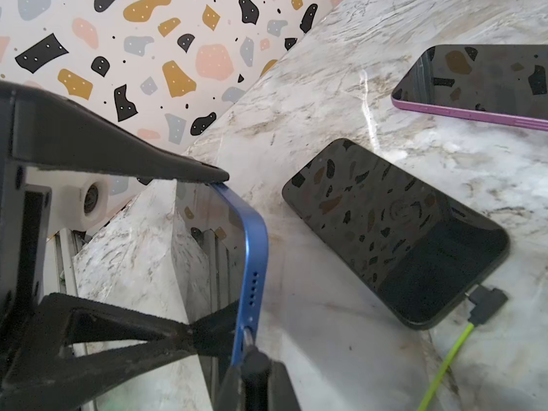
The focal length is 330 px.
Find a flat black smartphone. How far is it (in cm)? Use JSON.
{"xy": [395, 228], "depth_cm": 20.5}
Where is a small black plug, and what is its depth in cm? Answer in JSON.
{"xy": [255, 389], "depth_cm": 8.4}
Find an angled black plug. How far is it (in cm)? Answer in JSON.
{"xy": [487, 302], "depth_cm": 15.8}
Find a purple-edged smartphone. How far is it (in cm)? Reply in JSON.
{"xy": [532, 85], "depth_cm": 21.8}
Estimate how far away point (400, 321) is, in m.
0.176
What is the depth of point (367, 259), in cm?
20.1
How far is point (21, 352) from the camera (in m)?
0.122
